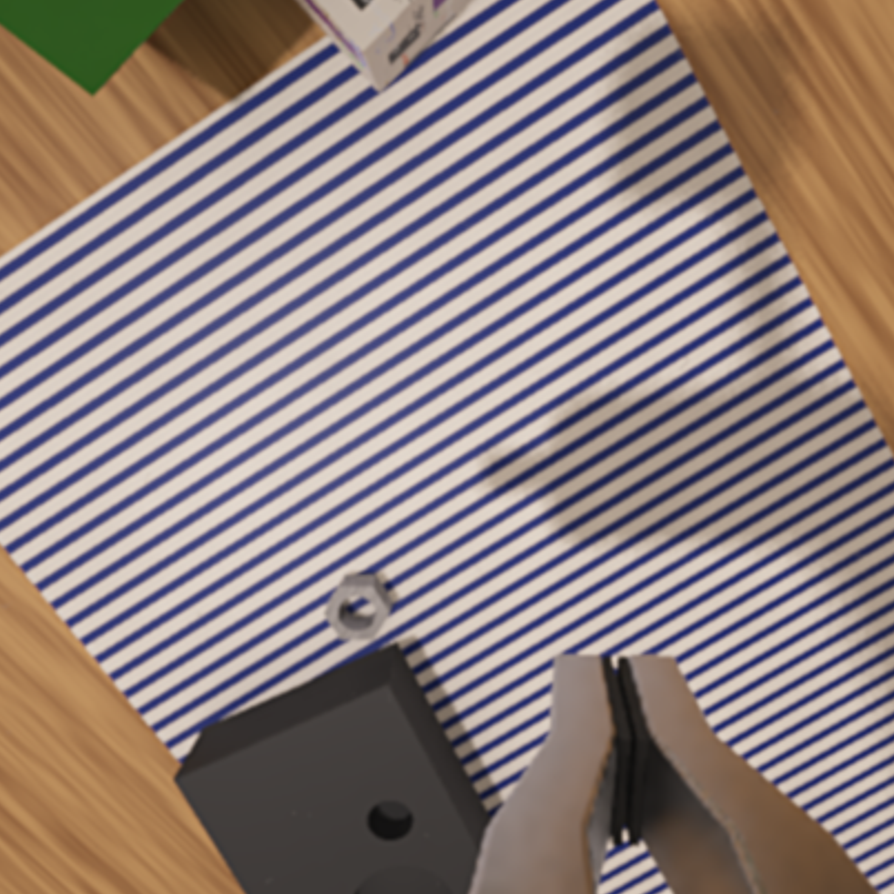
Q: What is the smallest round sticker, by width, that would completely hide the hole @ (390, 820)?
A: 0.015 m
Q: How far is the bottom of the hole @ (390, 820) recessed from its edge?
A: 0.009 m
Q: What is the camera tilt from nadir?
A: 13°
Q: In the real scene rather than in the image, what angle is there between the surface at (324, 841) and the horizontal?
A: 0°
